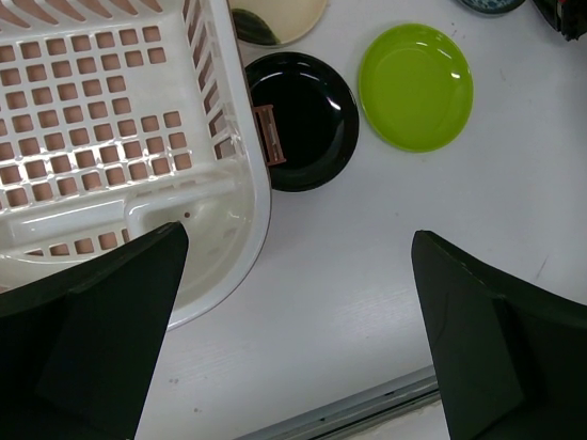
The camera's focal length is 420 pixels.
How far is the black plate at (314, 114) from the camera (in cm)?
45.4
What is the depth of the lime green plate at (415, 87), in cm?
49.5
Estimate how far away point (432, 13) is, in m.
0.515
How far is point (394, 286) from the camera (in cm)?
50.2
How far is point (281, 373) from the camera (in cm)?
46.7
